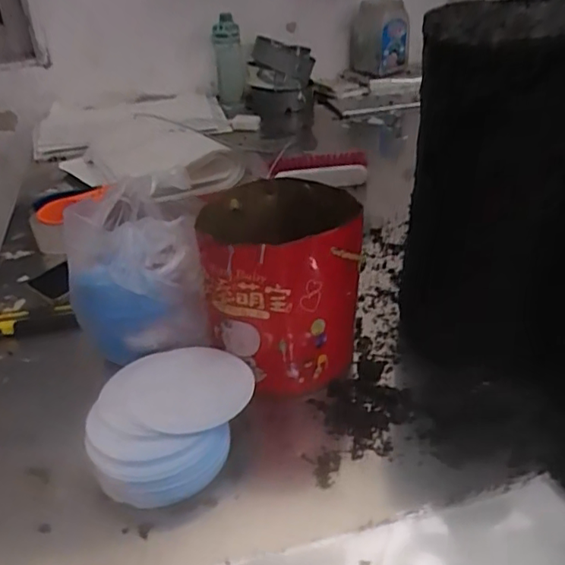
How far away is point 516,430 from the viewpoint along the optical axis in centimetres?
56.7

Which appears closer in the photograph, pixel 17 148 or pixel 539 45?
pixel 539 45

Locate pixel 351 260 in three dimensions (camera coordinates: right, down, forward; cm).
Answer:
(6.9, -2.2, 57.2)

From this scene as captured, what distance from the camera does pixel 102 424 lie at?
0.524 metres

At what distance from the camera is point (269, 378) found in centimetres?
59.9

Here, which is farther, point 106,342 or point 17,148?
point 17,148

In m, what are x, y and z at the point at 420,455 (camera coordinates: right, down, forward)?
(0.131, 0.164, 0.545)

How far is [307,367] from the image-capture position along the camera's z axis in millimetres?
600

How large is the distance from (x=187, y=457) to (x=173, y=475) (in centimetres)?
1.8

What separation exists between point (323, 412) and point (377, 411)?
0.056m

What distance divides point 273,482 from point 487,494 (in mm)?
187

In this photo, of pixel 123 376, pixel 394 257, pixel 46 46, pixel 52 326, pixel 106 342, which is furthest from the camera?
pixel 46 46

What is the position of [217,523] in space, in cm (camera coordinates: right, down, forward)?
(-5.5, 20.5, 49.0)

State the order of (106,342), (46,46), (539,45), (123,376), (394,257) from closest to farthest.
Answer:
(539,45)
(123,376)
(106,342)
(394,257)
(46,46)

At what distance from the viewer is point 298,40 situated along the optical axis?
1.499 meters

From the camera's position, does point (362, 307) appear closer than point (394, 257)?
Yes

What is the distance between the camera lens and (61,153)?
4.038 feet

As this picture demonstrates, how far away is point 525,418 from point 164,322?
1.253 ft

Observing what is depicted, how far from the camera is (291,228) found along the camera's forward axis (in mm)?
659

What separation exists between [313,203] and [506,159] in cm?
20.6

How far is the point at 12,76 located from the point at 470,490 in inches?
54.61

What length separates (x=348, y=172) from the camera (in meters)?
1.021

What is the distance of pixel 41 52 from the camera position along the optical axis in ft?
4.493
